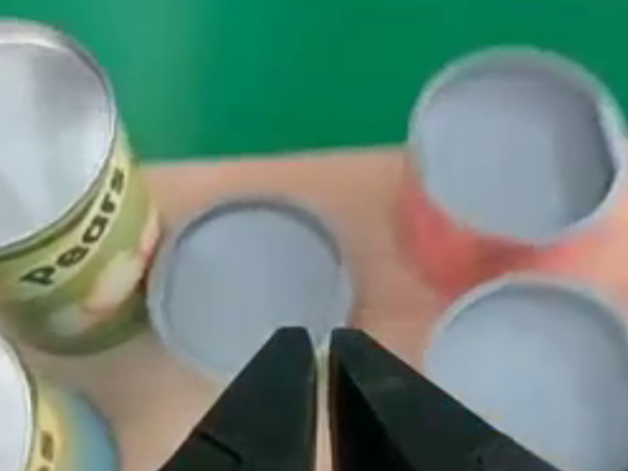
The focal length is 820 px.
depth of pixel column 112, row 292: 9.7 inches
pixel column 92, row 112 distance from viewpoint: 8.2 inches
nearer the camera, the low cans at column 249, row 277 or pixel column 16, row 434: pixel column 16, row 434
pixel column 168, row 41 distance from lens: 15.2 inches
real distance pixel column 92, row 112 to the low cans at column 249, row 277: 3.1 inches
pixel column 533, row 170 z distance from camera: 10.0 inches
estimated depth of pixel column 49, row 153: 8.1 inches
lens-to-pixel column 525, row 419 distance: 8.8 inches
